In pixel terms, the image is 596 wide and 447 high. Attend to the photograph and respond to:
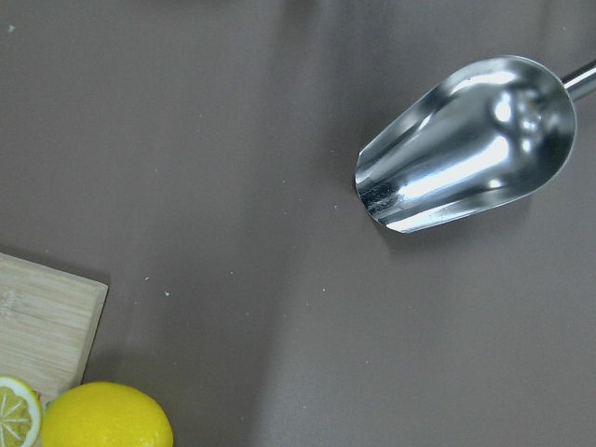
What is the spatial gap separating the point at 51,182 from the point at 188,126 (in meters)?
0.116

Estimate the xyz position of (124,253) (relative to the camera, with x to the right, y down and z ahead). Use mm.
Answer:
(-135, 24, 332)

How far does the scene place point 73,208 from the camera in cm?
33.5

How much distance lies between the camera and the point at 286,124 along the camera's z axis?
334 millimetres

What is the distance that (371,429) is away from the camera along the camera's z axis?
318 millimetres

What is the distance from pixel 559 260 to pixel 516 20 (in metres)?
0.189

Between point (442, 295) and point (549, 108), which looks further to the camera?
point (442, 295)

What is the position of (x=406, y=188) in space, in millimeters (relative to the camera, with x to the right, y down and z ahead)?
(78, -24, 314)

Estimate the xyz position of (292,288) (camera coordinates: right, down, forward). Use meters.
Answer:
(-0.005, 0.050, 0.326)

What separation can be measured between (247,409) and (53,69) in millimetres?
306

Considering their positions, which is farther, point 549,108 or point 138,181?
point 138,181

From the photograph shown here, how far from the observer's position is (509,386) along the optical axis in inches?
12.48

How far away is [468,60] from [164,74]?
23.9 cm

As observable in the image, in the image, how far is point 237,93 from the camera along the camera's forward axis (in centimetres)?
33.7

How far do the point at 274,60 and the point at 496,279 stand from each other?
239 mm

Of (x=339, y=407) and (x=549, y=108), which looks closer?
(x=549, y=108)

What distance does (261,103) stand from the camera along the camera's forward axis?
336 millimetres

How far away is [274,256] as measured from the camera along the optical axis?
12.92 inches

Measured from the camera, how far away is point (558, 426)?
314mm

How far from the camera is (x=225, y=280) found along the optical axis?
12.92 inches

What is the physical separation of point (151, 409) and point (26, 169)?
8.22 inches
